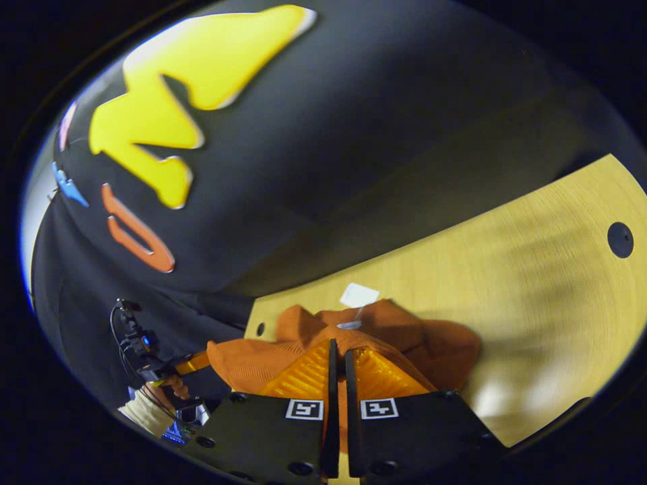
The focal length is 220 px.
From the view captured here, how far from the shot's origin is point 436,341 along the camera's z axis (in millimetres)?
215

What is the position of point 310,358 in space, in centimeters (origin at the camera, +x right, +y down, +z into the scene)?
(-0.9, 7.5, 10.8)

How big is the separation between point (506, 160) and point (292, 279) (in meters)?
0.49

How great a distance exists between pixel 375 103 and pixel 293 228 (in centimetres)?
21.1

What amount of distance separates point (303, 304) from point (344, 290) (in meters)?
0.14

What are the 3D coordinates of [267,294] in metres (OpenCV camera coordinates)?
(-0.188, 0.196, 0.688)

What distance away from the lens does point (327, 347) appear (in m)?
0.12

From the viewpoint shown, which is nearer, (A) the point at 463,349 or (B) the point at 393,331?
(A) the point at 463,349

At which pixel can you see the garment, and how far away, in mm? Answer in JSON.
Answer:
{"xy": [428, 341], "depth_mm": 225}

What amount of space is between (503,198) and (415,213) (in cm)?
14.7

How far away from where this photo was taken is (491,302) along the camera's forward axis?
7.84 inches

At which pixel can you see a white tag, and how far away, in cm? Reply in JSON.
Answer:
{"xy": [358, 295], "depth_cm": 39.8}

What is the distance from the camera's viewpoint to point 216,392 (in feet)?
2.71

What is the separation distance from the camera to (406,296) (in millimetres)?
316

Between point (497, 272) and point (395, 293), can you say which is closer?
point (497, 272)

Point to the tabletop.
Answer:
[535,269]

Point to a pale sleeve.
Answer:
(141, 411)

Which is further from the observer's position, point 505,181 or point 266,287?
point 266,287

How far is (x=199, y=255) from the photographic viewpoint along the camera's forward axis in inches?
16.07

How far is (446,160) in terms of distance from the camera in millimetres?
182

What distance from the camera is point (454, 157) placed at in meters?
0.18
